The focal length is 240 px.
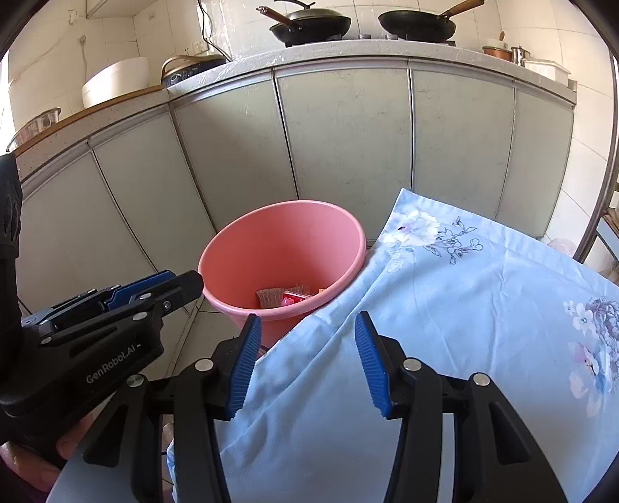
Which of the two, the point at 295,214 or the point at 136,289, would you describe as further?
the point at 295,214

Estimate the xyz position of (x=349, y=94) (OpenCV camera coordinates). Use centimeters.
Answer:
(11.6, -45.3, 59.4)

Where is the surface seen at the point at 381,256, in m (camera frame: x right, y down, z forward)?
(0.083, 0.005, 0.276)

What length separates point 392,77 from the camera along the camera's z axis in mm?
539

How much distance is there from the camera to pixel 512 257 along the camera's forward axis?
9.25 inches

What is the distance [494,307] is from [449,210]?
164 mm

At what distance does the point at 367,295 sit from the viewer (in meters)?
0.24

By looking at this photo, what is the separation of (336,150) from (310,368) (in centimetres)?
67.8

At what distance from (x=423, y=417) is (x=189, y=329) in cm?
89.2

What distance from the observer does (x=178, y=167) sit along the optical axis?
0.72m

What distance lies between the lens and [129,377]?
0.06 meters

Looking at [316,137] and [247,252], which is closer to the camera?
[247,252]

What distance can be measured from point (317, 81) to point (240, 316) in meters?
0.66

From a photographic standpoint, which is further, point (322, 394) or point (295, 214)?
point (295, 214)

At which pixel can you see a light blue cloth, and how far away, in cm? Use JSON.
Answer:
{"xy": [445, 311], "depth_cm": 21.2}

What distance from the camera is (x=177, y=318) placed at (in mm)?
712

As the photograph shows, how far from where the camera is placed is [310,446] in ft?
0.46

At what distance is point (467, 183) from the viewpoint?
717 mm
